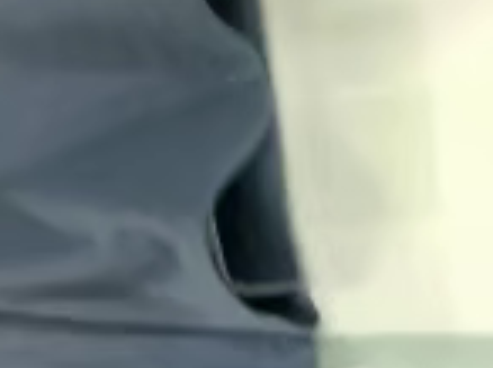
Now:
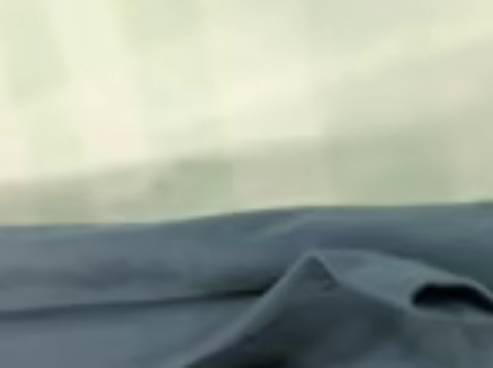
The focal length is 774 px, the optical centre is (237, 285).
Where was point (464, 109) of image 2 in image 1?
out of view
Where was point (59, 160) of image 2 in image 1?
out of view
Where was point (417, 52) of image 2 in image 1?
out of view
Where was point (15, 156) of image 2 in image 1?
out of view
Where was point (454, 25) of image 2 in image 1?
out of view
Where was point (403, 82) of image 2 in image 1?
out of view
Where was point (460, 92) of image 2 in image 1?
out of view
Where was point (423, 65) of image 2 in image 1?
out of view
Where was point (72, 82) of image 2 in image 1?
out of view
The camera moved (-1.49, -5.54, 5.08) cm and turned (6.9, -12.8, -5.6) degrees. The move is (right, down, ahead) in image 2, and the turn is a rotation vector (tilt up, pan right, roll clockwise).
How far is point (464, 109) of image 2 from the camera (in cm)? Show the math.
Match in image 1: out of view, so can't triangulate
Depth: about 19.5 cm
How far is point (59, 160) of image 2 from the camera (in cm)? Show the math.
Match in image 1: out of view, so can't triangulate
Depth: about 31.4 cm
